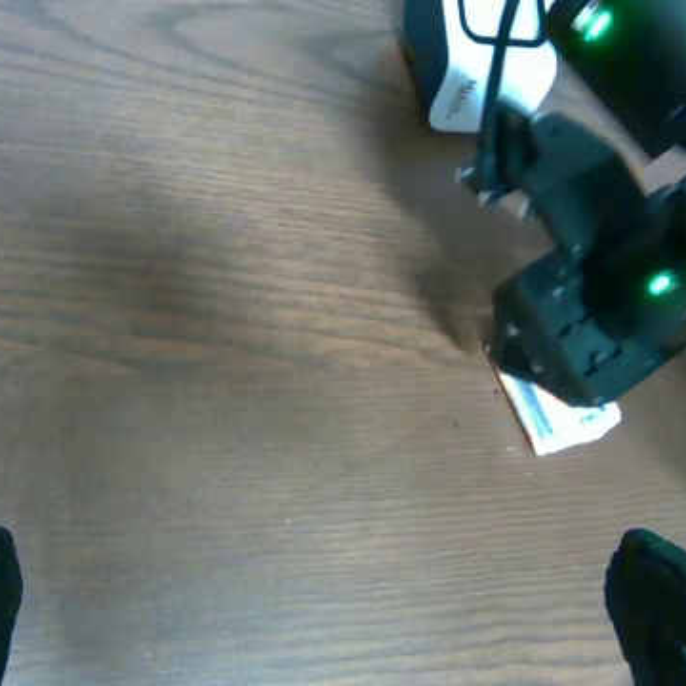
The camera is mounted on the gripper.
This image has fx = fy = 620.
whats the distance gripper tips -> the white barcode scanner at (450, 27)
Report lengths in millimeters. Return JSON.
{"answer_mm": 395}
